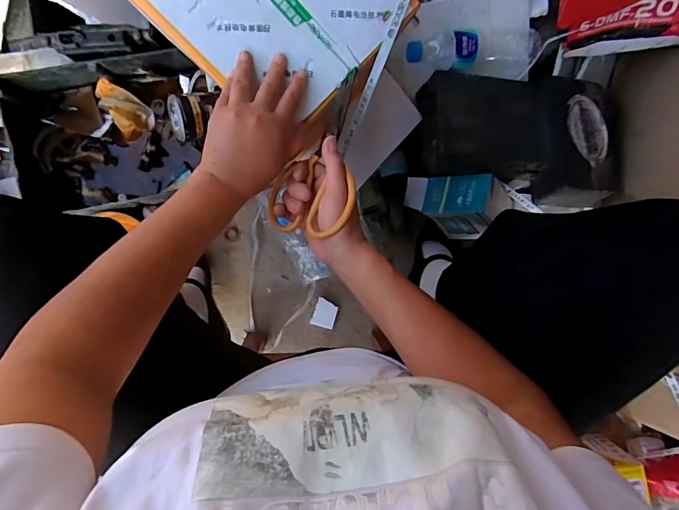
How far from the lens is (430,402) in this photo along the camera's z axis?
0.259 meters

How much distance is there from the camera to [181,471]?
0.703 feet

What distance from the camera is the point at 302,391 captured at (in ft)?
0.915

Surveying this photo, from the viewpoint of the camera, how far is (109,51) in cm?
67.1

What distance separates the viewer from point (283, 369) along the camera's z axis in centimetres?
40.5

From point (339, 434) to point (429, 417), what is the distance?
0.057 metres

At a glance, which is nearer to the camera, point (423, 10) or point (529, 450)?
point (529, 450)

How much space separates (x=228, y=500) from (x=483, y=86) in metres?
0.688

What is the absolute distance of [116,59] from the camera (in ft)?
2.265

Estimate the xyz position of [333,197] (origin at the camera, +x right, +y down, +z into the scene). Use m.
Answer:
(-0.006, -0.061, 0.426)

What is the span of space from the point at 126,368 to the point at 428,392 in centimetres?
24.7

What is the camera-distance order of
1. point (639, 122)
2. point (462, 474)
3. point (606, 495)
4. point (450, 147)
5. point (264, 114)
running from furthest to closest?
point (639, 122) > point (450, 147) > point (264, 114) > point (606, 495) > point (462, 474)

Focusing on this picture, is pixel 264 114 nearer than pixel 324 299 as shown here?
Yes

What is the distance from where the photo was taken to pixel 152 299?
345 mm

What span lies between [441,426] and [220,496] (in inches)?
5.08

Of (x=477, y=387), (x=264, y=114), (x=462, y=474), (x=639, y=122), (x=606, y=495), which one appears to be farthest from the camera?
(x=639, y=122)

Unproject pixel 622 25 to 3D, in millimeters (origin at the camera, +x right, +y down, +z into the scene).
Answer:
(465, -377, 654)

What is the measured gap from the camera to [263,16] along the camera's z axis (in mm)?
447

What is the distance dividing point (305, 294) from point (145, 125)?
1.486 feet

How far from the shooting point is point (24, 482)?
0.706 feet

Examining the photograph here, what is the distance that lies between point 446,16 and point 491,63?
114mm

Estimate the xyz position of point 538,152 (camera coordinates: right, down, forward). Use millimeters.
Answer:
(348, -178, 694)

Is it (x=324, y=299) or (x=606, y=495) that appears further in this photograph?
(x=324, y=299)
